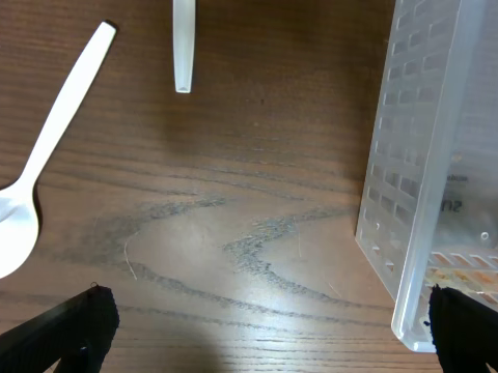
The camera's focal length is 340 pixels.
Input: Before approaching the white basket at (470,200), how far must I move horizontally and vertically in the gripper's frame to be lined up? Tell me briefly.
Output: Move the gripper 5.2 inches right and 1.3 inches down.
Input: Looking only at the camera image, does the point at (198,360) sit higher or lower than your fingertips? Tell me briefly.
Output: The point at (198,360) is lower in the camera image.
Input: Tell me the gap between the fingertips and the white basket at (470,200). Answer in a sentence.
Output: Right now, the white basket is 7.2 inches from the gripper tips.
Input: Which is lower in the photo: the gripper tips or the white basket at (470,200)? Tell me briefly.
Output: In the photo, the gripper tips appear lower than the white basket at (470,200).
